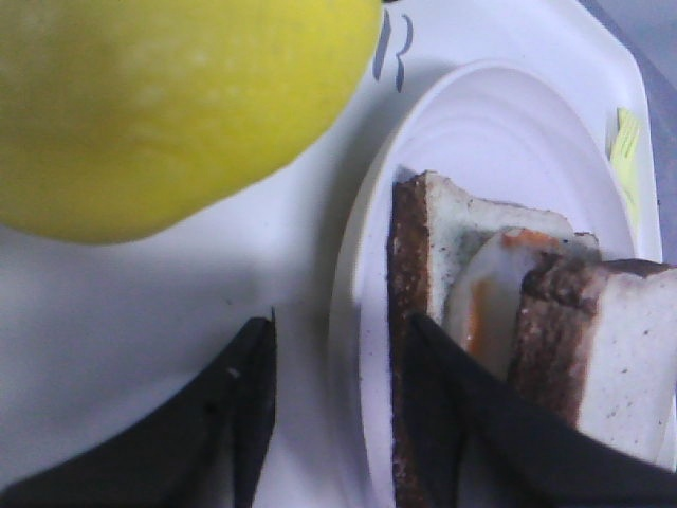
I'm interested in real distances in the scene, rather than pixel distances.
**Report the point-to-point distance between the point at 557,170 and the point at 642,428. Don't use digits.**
One hundred twenty-three millimetres.

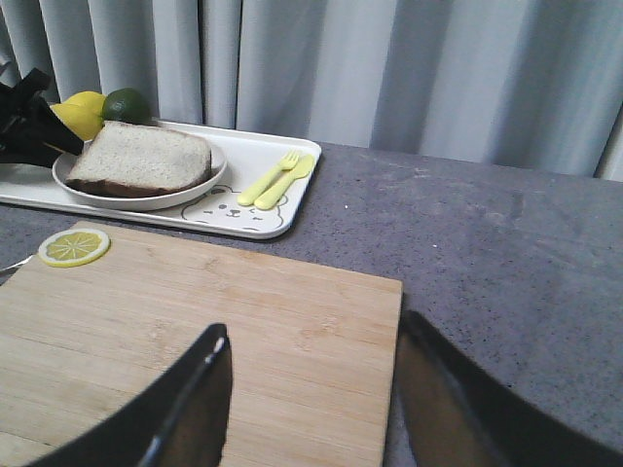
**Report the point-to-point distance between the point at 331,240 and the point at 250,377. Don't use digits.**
Two hundred nine millimetres.

